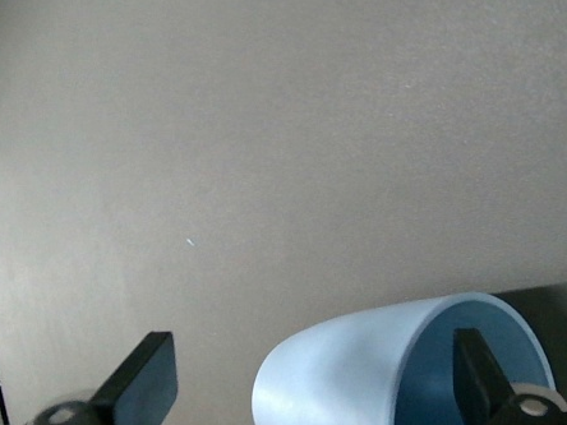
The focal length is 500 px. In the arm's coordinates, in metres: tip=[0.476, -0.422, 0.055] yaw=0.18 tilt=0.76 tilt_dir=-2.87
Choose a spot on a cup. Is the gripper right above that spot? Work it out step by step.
Cup: at (344, 387)
Spot straight below the gripper: (319, 361)
Offset right in the picture ≈ 0.017 m
Offset up in the picture ≈ 0.000 m
Picture right, in the arm's axes = (cos(yaw), sin(yaw)) = (cos(0.18), sin(0.18)) = (0.984, 0.179)
Picture up, in the arm's axes = (-sin(yaw), cos(yaw)) = (-0.179, 0.984)
Move = offset right × picture right + offset up × picture up = 0.017 × (0.984, 0.179) + 0.000 × (-0.179, 0.984) = (0.017, 0.003) m
Target = tip + move = (0.476, -0.422) + (0.017, 0.003) = (0.493, -0.419) m
Distance to move = √(0.017² + 0.003²) = 0.017 m
Lined up (within 0.02 m)? 0.017 < 0.02, so yes
